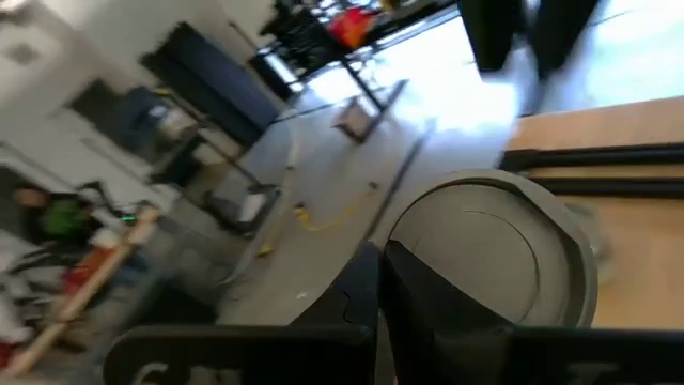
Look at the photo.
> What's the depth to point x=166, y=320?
240 cm
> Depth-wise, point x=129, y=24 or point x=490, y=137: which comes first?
point x=490, y=137
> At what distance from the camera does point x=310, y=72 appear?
249 cm
